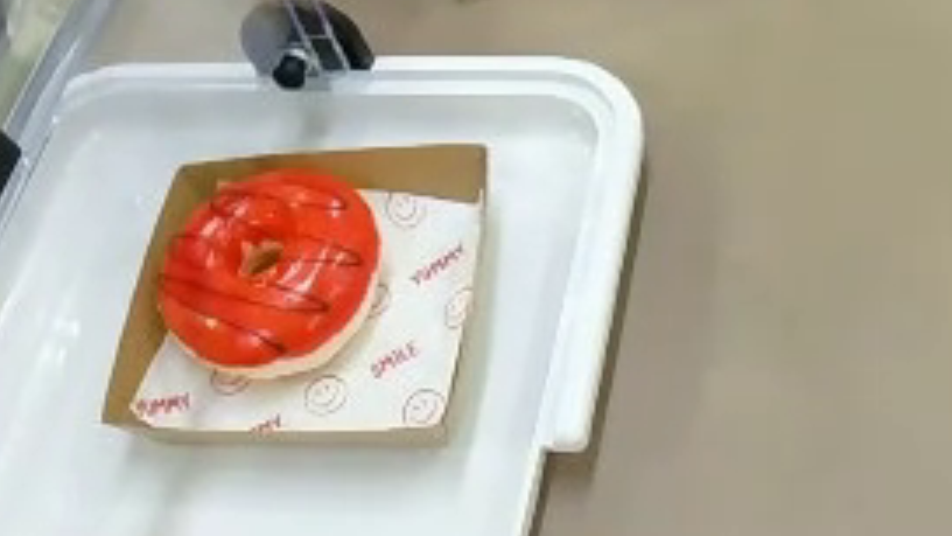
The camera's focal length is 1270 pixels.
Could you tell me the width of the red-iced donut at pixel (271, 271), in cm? About 8.7 centimeters.
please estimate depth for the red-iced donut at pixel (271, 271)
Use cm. About 50.0 centimeters.
